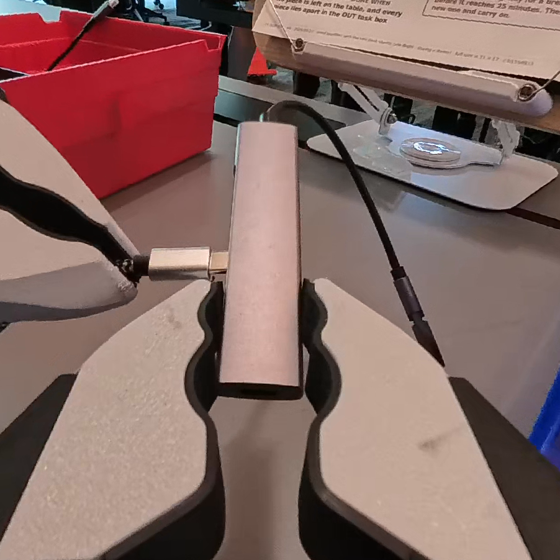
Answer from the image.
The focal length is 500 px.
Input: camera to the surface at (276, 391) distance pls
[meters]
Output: 0.122
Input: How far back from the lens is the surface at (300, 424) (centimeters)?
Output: 22.8
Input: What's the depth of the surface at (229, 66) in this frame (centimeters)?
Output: 272.5
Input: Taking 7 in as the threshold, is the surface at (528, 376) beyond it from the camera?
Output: Yes.
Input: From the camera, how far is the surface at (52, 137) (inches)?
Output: 13.4
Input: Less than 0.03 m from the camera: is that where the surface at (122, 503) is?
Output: No.
